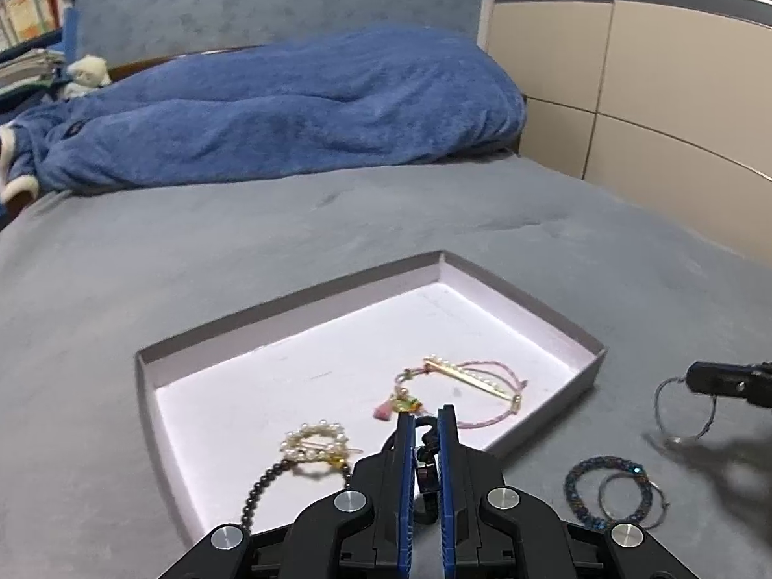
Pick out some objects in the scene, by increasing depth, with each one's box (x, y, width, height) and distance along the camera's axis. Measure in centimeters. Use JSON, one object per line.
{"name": "black bead bracelet", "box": [240, 458, 111, 74], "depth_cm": 19.6}
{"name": "blue beaded bracelet", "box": [564, 456, 89, 75], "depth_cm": 22.8}
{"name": "white shallow box", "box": [137, 253, 468, 289], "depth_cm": 24.8}

